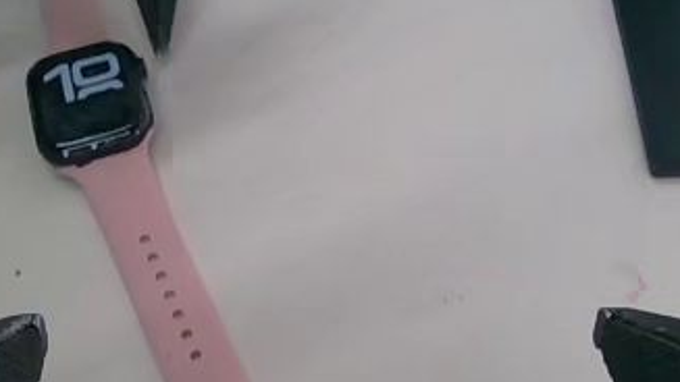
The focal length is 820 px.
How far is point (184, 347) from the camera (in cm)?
20.8
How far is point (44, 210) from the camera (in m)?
0.23
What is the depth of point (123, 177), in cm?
23.2
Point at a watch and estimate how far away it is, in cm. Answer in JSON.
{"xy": [88, 90], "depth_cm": 23.6}
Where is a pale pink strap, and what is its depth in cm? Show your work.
Pixel: (204, 372)
Edges: (146, 334), (213, 306)
Size in the image = sqrt((213 - 146)**2 + (334 - 306)**2) = 73 px
True size ~ 1.9 cm
Depth = focal length * true size / size in the image = 820 * 1.9 / 73 = 21.3 cm
